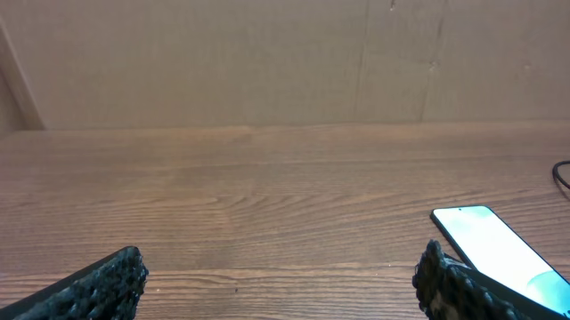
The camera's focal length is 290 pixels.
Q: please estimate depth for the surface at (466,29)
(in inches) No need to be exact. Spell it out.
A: twenty-one inches
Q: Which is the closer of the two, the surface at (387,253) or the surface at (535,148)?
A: the surface at (387,253)
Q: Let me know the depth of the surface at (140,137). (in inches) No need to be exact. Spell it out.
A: twenty-three inches
